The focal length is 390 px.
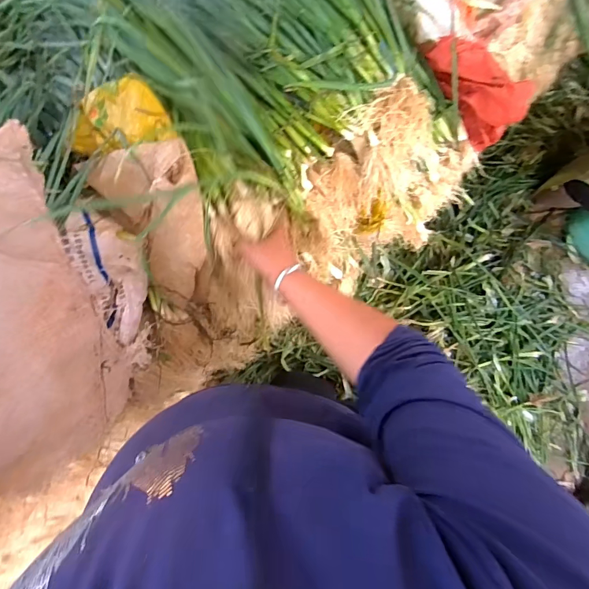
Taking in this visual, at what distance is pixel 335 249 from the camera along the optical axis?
0.757 meters

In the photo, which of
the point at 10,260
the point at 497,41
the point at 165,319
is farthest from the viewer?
the point at 497,41

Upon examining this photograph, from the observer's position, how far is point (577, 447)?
4.977 feet

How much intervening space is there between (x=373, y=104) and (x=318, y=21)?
195mm

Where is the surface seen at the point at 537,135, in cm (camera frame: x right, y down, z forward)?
(93.1, -61.9, 153.7)

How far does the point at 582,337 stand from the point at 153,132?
1758mm

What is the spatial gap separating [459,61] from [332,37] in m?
0.250

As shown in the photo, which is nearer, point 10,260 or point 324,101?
point 10,260

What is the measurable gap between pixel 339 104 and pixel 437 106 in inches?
9.17

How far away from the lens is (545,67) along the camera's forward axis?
130.2 centimetres

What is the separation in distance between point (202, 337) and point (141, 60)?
1.508 ft

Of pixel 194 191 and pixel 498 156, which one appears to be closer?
pixel 194 191

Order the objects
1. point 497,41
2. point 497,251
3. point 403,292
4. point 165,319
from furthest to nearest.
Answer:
point 497,251
point 403,292
point 497,41
point 165,319

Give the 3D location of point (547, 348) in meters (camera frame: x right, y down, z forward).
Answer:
(0.920, 0.191, 1.524)

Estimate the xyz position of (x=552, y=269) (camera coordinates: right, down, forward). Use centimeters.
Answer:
(104.7, -11.0, 167.5)

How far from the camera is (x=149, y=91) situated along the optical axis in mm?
578

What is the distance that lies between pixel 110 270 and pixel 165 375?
0.192 meters

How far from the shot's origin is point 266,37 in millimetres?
675

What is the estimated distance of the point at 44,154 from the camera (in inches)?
23.09

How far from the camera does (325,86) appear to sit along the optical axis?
2.220 feet

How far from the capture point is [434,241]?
1.580 m

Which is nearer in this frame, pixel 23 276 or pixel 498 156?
pixel 23 276

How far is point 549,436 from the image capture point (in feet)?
4.793
